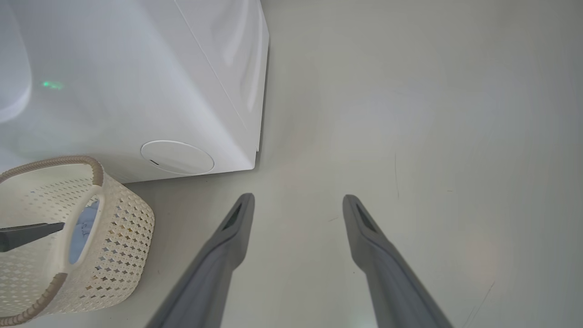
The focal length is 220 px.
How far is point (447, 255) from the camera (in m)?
0.28
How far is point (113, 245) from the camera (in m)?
0.30
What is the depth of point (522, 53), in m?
0.40
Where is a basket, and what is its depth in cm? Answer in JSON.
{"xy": [49, 188], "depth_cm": 38.6}
